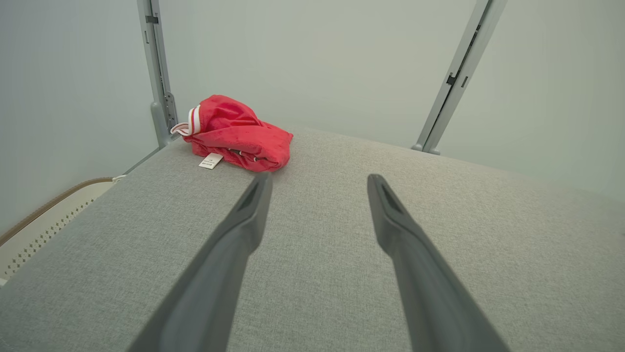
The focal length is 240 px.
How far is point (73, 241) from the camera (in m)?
0.247
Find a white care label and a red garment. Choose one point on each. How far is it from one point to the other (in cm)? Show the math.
White care label: at (209, 162), depth ≈ 36.9 cm
Red garment: at (224, 131), depth ≈ 35.3 cm
Difference across the image ≈ 5.5 cm
Depth difference = 36.9 - 35.3 = 1.6 cm
Total distance = √(difference across the image² + depth difference²) = √(5.5² + 1.6²) = 5.7 cm
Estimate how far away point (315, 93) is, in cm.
84.0
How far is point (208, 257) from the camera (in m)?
0.065
